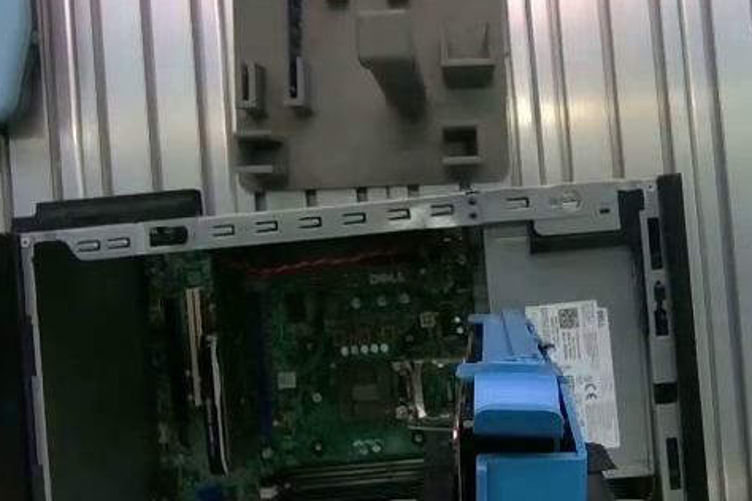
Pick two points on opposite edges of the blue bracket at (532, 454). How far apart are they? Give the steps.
Real size ≈ 2.2 cm
Edges: (474, 460), (585, 450)
Apparent size = √((585 - 474)² + (460 - 450)²) = 111 px
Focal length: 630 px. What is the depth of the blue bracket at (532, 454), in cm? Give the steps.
Distance from the camera = focal length · real size / apparent size = 630 · 2.2 / 111 = 12.5 cm
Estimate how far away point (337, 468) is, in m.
0.46
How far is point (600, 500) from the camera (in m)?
0.12
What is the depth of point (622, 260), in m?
0.33
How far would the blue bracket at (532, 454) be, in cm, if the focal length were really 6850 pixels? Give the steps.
Distance from the camera = focal length · real size / apparent size = 6850 · 2.2 / 111 = 135.8 cm
